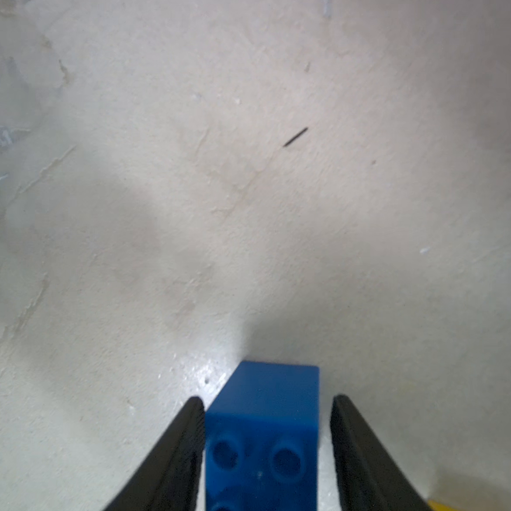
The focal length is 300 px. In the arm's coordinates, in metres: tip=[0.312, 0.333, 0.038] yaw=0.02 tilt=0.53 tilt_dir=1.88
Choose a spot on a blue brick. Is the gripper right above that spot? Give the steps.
Blue brick: pixel (262, 429)
Where the gripper would land: (269, 417)
Offset right in the image ≈ 0.001 m
Offset up in the image ≈ 0.005 m, after correcting for the viewing angle (in raw pixels, the point is below the landing spot)
Image right, in the arm's axes = (cos(yaw), sin(yaw)) = (cos(0.02), sin(0.02)) = (1.000, 0.020)
Image up, in the arm's axes = (-sin(yaw), cos(yaw)) = (-0.020, 1.000)
Move = offset right × image right + offset up × image up = 0.001 × (1.000, 0.020) + 0.005 × (-0.020, 1.000) = (0.001, 0.005) m
New position = tip + move = (0.312, 0.333) + (0.001, 0.005) = (0.313, 0.338) m
Length of the move = √(0.001² + 0.005²) = 0.005 m
Lined up (within 0.02 m)? 0.005 < 0.02, so yes
